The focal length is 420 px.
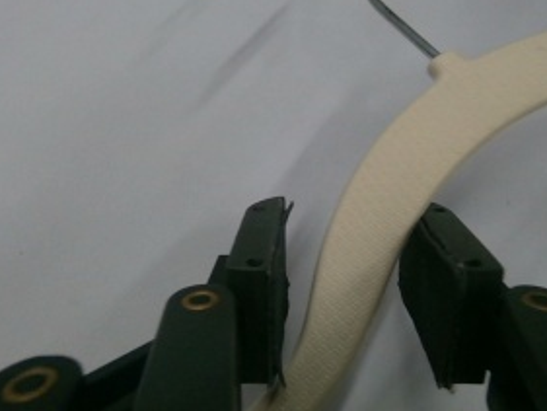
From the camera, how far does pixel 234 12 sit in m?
0.163

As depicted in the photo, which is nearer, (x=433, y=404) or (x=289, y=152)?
(x=433, y=404)

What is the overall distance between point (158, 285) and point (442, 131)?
81 millimetres

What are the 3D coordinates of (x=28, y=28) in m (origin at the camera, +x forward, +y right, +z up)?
(0.160, -0.090, 0.065)

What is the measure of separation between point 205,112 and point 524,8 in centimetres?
13.4

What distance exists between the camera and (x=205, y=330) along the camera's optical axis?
0.209 feet

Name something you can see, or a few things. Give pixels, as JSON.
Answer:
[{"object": "hanger", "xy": [374, 228]}]

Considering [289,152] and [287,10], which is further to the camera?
[287,10]

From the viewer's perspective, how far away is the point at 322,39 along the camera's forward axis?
0.512ft

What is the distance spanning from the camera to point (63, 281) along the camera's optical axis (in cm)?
11.7

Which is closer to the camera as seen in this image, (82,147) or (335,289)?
(335,289)

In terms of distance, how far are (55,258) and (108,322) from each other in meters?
0.025

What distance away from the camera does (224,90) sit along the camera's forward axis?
0.146 meters

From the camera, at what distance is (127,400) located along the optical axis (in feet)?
0.215

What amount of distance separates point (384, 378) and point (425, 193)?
0.051 m

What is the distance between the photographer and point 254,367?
0.254 feet

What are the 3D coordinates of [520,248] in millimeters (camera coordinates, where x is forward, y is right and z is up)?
(118, 72, -12)

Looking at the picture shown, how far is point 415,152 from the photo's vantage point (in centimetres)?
8.1
